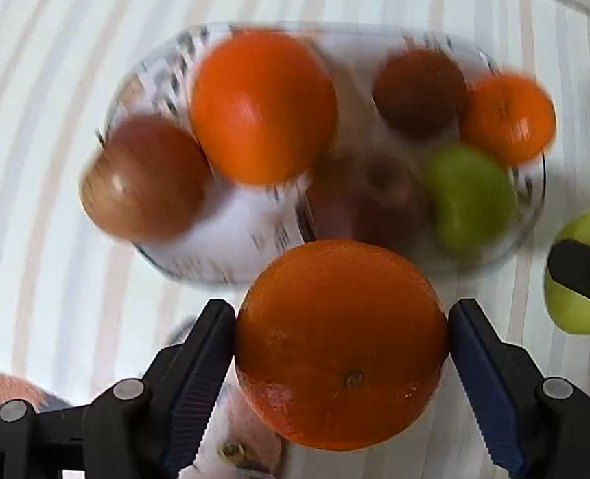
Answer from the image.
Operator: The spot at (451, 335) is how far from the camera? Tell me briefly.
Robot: The spot at (451, 335) appears at a camera distance of 11.5 cm.
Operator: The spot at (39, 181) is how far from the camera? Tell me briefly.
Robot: The spot at (39, 181) appears at a camera distance of 24.9 cm.
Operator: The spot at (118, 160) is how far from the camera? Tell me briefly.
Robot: The spot at (118, 160) appears at a camera distance of 17.5 cm.
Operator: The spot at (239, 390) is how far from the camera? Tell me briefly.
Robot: The spot at (239, 390) appears at a camera distance of 24.4 cm.
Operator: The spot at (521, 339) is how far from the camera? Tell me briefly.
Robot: The spot at (521, 339) appears at a camera distance of 25.6 cm.
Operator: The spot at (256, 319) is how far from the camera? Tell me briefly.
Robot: The spot at (256, 319) appears at a camera distance of 11.3 cm.
